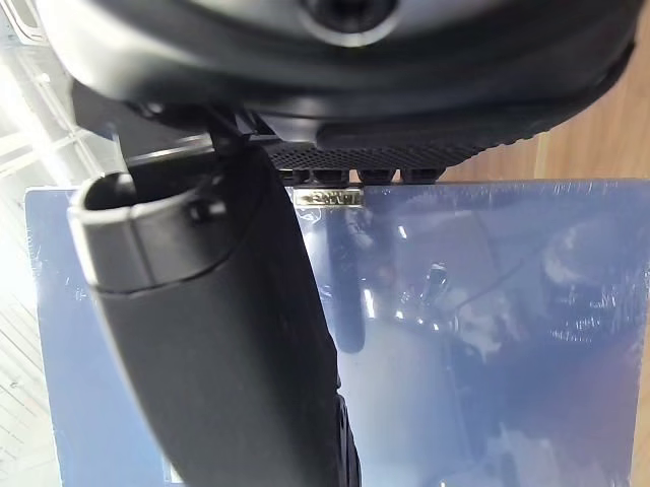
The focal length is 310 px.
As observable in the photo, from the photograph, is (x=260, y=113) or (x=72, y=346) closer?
(x=260, y=113)

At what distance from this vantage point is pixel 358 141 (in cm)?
5.8

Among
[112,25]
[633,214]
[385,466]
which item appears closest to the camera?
[112,25]

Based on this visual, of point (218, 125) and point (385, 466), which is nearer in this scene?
point (218, 125)

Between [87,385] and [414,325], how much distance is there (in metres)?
0.162

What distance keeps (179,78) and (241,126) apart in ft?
0.041

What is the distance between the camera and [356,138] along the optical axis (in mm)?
57

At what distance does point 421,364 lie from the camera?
0.129m

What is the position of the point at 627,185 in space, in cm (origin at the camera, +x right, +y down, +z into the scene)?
(10.3, -2.2, 10.5)

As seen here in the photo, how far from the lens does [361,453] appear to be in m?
0.141

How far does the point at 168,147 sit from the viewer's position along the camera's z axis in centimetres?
5.0

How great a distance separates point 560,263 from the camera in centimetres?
11.6

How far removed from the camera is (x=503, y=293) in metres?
0.121

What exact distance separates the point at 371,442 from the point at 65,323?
0.153 m

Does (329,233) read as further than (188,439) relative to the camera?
Yes

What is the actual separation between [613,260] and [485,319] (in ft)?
0.164

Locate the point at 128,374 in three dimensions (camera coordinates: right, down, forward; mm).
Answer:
(-32, 20, 48)

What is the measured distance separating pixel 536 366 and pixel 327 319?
0.290 feet

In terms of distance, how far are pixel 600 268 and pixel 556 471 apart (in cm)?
9.2

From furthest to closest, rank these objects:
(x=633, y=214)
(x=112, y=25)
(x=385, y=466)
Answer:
(x=385, y=466), (x=633, y=214), (x=112, y=25)

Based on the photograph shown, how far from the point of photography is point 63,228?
0.139 m

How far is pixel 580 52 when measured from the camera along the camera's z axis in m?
0.043

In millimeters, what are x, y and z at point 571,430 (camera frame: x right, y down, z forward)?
(102, 77, 129)
